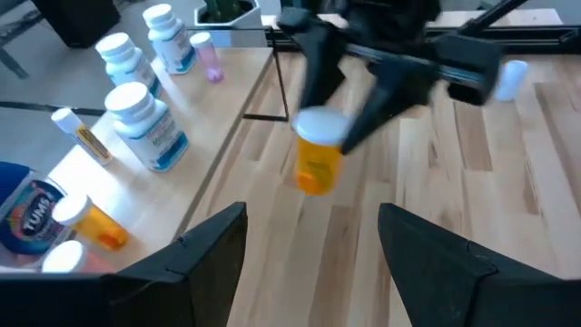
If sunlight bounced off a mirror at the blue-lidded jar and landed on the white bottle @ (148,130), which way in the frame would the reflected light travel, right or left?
right
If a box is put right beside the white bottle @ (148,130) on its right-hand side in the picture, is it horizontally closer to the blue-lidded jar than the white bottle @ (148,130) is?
no
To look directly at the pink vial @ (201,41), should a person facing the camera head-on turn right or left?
right
